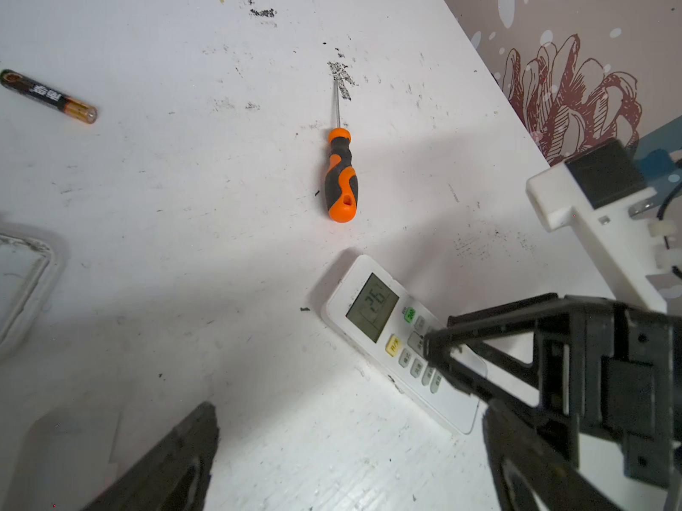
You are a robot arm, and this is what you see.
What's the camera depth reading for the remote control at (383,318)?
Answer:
It's roughly 19.7 centimetres from the lens.
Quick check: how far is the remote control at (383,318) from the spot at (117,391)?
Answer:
Roughly 15.0 centimetres in a straight line.
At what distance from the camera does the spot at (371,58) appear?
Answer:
That's 31.9 centimetres.
